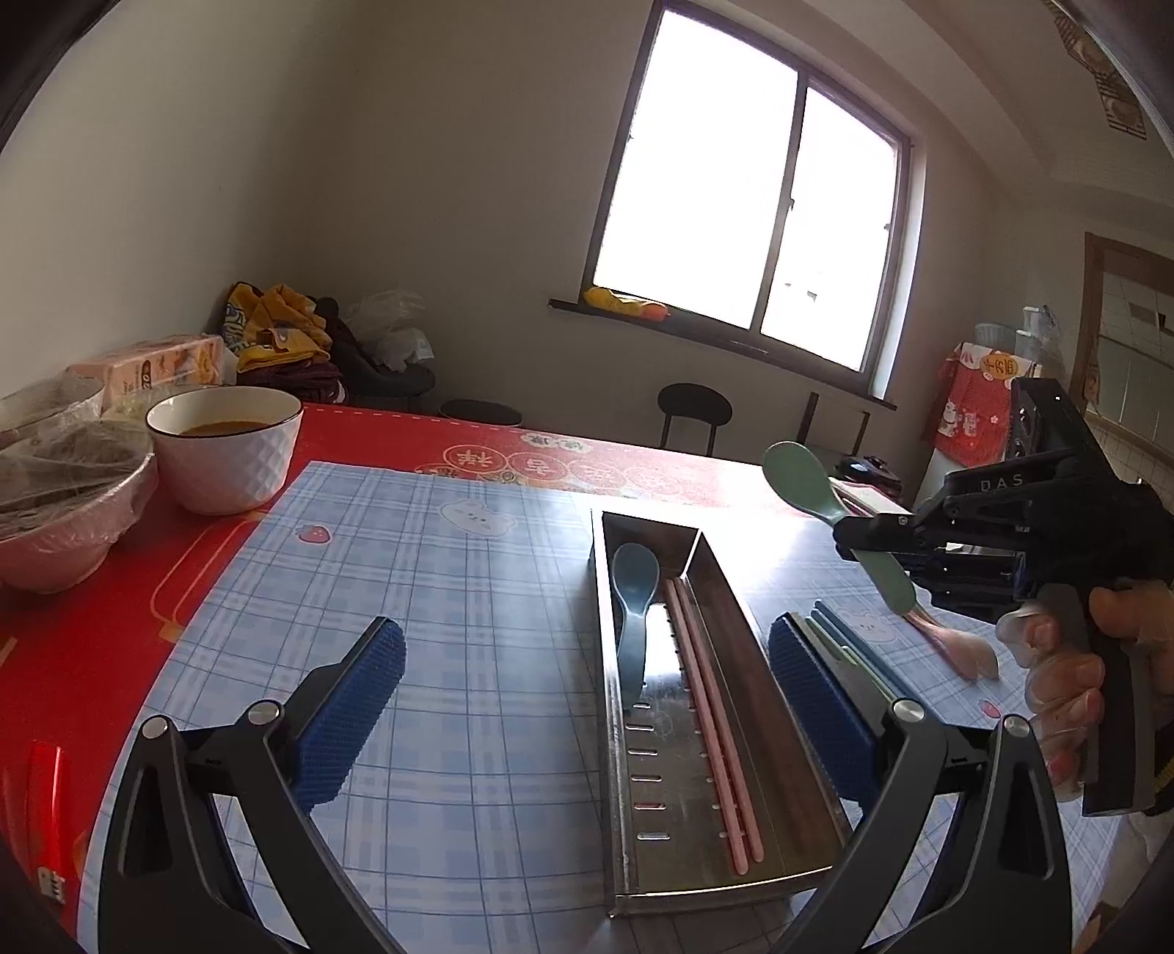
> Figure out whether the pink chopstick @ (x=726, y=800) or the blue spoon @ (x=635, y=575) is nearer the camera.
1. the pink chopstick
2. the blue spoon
1
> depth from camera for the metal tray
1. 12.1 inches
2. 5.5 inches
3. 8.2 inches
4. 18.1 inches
2
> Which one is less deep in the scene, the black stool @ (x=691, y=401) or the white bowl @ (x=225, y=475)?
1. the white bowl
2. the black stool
1
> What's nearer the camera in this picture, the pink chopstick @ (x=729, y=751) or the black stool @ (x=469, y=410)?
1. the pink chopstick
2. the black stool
1
